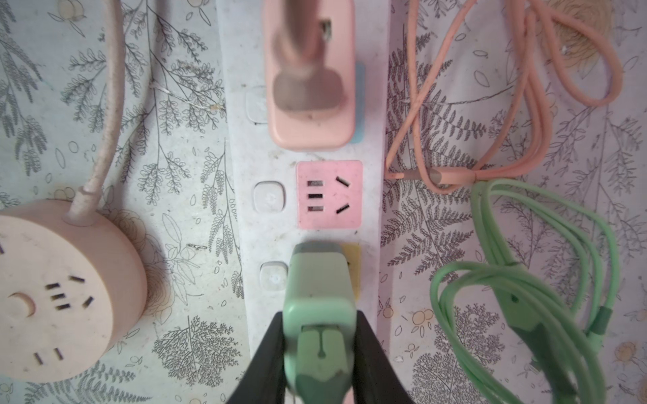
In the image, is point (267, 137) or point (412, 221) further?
point (412, 221)

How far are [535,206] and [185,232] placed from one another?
0.761 feet

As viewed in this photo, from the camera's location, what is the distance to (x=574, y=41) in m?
0.134

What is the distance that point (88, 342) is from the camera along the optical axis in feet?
0.437

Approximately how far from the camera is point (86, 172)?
14.1 centimetres

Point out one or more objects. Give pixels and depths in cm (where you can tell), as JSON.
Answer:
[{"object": "peach cable", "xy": [541, 116]}, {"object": "green plug", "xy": [318, 291], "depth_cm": 7.9}, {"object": "pink plug", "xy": [310, 87]}, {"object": "round pink socket hub", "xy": [63, 297], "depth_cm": 12.7}]

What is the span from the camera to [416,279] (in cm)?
16.4

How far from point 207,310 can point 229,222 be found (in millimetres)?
66

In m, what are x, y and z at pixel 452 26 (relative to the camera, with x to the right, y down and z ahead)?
(0.073, -0.089, 0.125)

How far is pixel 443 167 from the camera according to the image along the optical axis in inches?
5.61

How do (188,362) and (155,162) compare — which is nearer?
(155,162)

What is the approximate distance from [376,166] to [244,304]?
0.427ft

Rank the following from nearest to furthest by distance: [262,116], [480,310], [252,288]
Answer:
[262,116] < [252,288] < [480,310]

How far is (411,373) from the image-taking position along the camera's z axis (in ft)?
0.596

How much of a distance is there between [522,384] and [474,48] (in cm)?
24.6

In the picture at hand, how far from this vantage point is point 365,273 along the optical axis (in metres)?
0.128

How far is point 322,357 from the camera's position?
69 mm

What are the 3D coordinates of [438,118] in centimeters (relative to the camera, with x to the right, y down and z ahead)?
(7.4, -4.6, 14.1)
